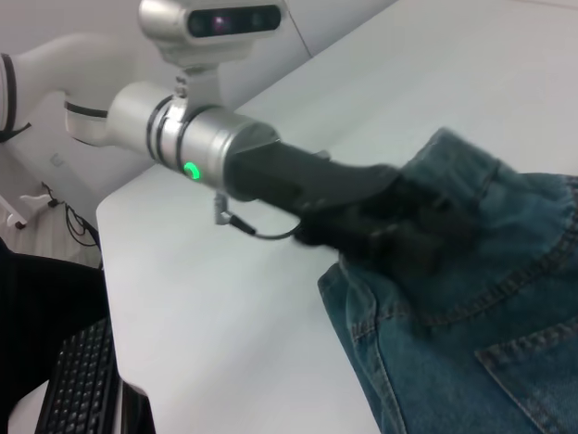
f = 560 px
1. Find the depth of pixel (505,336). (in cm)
I'd say 34.2 cm.
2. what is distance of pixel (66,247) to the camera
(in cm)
I'd estimate 260.2 cm.
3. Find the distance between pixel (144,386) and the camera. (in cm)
It's about 47.6 cm away.
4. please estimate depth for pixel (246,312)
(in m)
Looks like 0.482 m.
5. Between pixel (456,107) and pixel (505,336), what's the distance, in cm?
~28.9 cm
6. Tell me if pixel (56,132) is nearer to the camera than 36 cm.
No.
